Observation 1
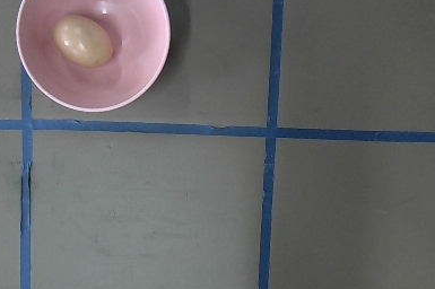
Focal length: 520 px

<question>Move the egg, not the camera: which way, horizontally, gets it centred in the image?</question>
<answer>Right</answer>
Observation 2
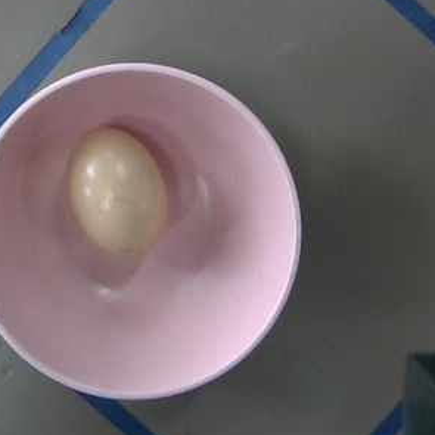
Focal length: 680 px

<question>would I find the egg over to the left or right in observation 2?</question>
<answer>Left</answer>
